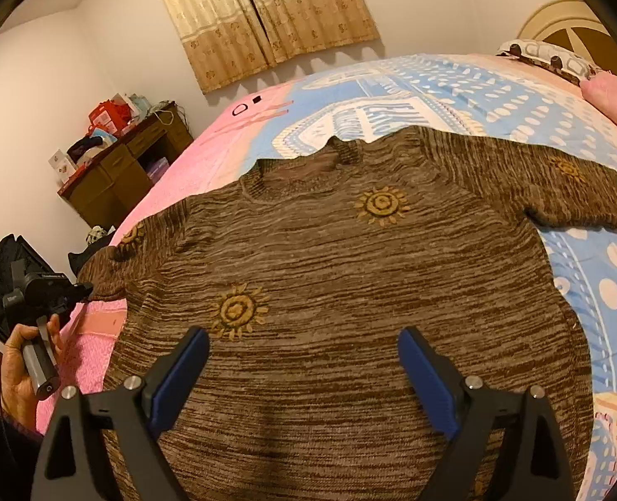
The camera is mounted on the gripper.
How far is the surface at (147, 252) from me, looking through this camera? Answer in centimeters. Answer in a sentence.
From the viewpoint of this photo, the surface at (147, 252) is 27.5 cm away.
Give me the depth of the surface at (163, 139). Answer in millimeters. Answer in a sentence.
The surface at (163, 139) has a depth from the camera of 1673 mm.
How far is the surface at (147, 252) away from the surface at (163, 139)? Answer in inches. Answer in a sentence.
Measured in 3D, the distance from the surface at (147, 252) to the surface at (163, 139) is 75.4 in.
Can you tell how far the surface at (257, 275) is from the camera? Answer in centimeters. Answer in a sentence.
The surface at (257, 275) is at a depth of 20.7 cm.
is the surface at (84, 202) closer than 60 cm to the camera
no
